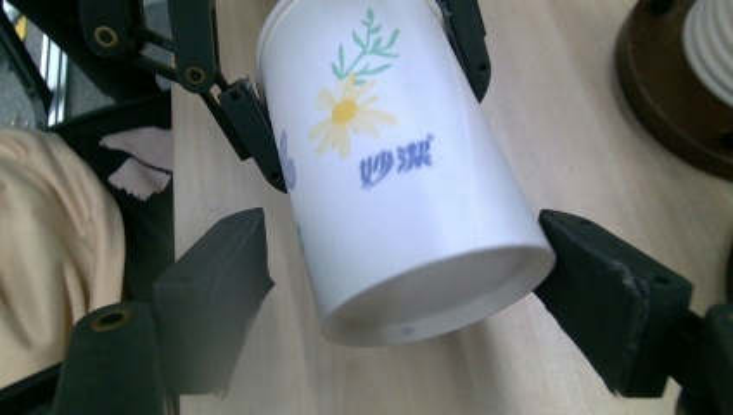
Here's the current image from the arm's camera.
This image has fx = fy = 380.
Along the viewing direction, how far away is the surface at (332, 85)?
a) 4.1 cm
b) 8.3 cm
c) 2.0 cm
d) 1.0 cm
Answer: b) 8.3 cm
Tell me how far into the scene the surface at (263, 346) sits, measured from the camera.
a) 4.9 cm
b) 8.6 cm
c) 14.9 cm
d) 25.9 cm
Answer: c) 14.9 cm
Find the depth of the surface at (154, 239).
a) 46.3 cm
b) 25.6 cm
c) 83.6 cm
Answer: b) 25.6 cm
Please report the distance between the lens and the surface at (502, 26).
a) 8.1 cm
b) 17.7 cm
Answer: b) 17.7 cm
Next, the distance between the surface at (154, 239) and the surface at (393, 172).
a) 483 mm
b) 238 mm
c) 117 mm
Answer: b) 238 mm
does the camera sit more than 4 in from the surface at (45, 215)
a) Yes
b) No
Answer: a) Yes
